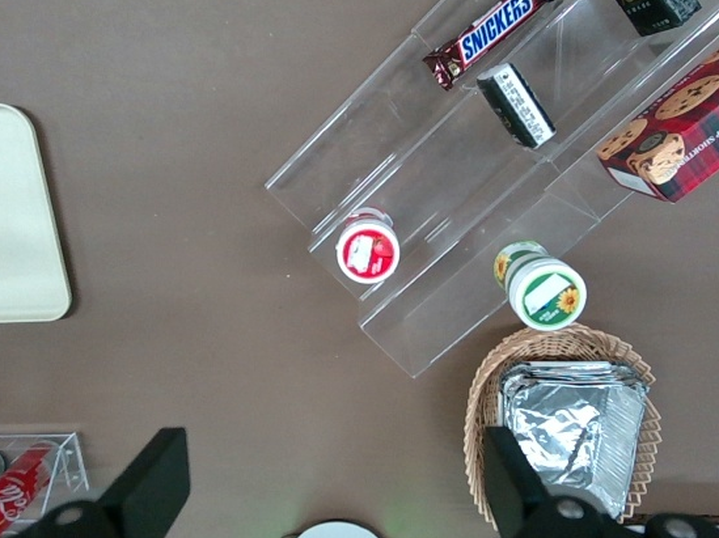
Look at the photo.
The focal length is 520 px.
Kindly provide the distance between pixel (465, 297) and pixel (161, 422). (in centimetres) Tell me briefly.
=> The vector from pixel (465, 297) to pixel (161, 422) has a length of 43.2 centimetres.
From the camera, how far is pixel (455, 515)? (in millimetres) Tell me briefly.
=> The estimated depth of pixel (455, 515) from the camera is 719 millimetres.
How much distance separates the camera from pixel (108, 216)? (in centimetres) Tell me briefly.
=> From the viewpoint of this photo, pixel (108, 216) is 60.4 centimetres away.
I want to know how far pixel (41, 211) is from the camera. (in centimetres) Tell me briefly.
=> From the lens, pixel (41, 211) is about 59.8 centimetres away.
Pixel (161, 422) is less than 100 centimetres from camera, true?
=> Yes.
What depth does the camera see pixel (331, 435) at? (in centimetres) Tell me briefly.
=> Pixel (331, 435) lies at roughly 68.6 centimetres from the camera.
